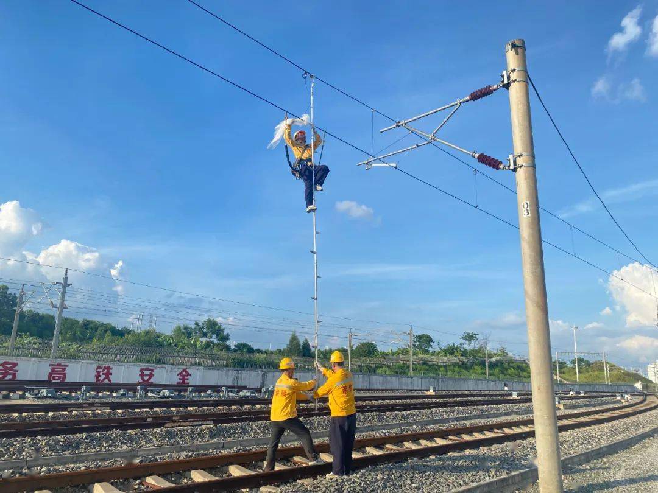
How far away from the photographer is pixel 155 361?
34.1m

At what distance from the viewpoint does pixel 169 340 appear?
60.3 metres

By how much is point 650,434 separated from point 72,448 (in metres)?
18.4

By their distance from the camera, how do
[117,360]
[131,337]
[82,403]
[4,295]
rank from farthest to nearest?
1. [4,295]
2. [131,337]
3. [117,360]
4. [82,403]

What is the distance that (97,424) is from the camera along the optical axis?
12.5 meters

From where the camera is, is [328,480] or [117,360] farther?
[117,360]

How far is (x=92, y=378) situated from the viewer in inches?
1106

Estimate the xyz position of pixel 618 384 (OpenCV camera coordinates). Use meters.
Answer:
(44.18, 21.18, 72.25)

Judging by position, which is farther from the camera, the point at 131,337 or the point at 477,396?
the point at 131,337

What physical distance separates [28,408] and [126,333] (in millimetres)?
50761

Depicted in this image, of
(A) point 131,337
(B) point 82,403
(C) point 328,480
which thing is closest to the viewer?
(C) point 328,480

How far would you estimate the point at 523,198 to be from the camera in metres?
7.81

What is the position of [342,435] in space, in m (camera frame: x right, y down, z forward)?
(0.22, 3.15, 7.88)

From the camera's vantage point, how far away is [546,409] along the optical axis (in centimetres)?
719

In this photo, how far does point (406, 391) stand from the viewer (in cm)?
3844

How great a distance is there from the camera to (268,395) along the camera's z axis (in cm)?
2458

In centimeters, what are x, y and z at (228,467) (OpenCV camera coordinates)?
(-179, 393, 841)

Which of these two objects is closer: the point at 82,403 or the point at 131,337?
the point at 82,403

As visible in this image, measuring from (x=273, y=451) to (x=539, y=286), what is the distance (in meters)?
5.16

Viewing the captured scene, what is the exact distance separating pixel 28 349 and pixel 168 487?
1209 inches

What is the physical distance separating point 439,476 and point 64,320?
64.5 meters

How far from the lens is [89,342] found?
47031 millimetres

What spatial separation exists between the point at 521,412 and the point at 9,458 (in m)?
20.9
